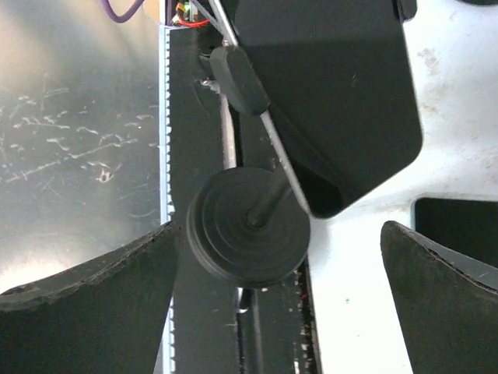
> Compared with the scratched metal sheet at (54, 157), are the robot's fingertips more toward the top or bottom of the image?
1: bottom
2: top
1
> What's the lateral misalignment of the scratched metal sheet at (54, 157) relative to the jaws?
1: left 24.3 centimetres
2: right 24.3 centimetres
1
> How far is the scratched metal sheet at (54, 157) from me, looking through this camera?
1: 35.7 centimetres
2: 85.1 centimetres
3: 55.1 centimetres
1
